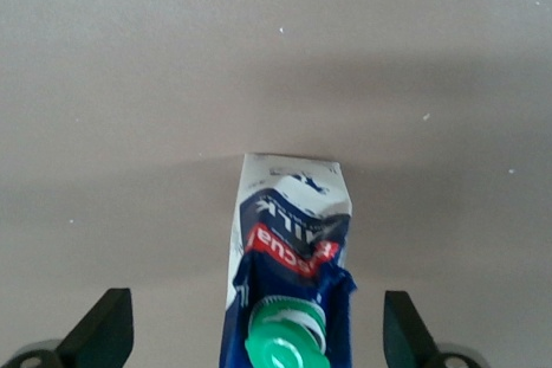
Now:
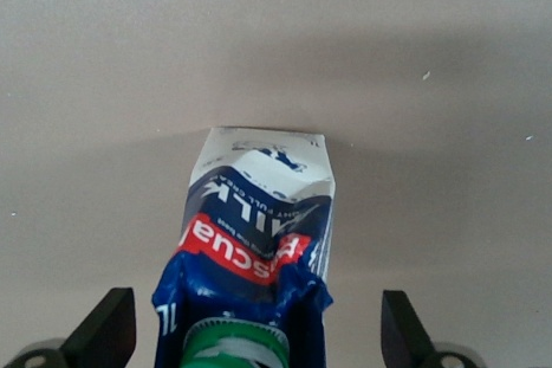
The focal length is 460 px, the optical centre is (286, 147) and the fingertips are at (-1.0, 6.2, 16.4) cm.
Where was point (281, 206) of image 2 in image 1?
[312, 221]
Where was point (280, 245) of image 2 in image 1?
[316, 248]
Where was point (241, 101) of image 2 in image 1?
[270, 131]
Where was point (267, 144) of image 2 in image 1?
[297, 171]
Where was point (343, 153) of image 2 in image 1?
[355, 177]
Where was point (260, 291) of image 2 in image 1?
[305, 279]
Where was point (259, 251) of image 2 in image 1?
[299, 253]
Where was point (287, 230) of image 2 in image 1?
[319, 238]
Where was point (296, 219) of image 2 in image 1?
[324, 231]
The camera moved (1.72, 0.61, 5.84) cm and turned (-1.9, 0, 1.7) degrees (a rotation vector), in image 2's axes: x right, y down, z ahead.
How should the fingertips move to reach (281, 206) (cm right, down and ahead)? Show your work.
Match in image 1: (312, 221)
Lens distortion: small
With the camera's turn undone = (312, 221) rotated by (1.9, 0, -1.7) degrees = (314, 205)
Shift in x = 314 - 281 = 33 px
Pixels from centre = 314 - 286 = 28 px
Depth = (focal length · move right - pixels from centre · move ahead) / shift = (460 · 1.72 - 28 · 5.84) / 33 = (791.2 - 163.52) / 33 = 627.68 / 33 = 19.0 cm
Right of the camera = (x - centre x) · depth / focal length = (281 - 286) · 19.0 / 460 = -0.2 cm
Down from the camera = (y - centre y) · depth / focal length = (206 - 147) · 19.0 / 460 = 2.4 cm
Offset = (right, down, depth) - fingertips = (-0.2, 2.4, 19.0) - (-1.0, 6.2, 16.4) = (0.8, -3.8, 2.6) cm
Between the fingers? no
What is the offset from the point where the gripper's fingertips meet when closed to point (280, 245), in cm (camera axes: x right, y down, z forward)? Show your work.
Match in image 1: (316, 248)
Lens distortion: small
With the camera's turn undone = (316, 248) rotated by (1.9, 0, -1.7) degrees = (319, 231)
Shift in x = 319 - 280 = 39 px
Pixels from centre = 319 - 286 = 33 px
Depth = (focal length · move right - pixels from centre · move ahead) / shift = (460 · 1.72 - 33 · 5.84) / 39 = (791.2 - 192.72) / 39 = 598.48 / 39 = 15.3 cm
Right of the camera = (x - centre x) · depth / focal length = (280 - 286) · 15.3 / 460 = -0.2 cm
Down from the camera = (y - centre y) · depth / focal length = (245 - 147) · 15.3 / 460 = 3.3 cm
Offset = (right, down, depth) - fingertips = (-0.2, 3.3, 15.3) - (-1.0, 6.2, 16.4) = (0.8, -2.9, -1.1) cm
Between the fingers? no
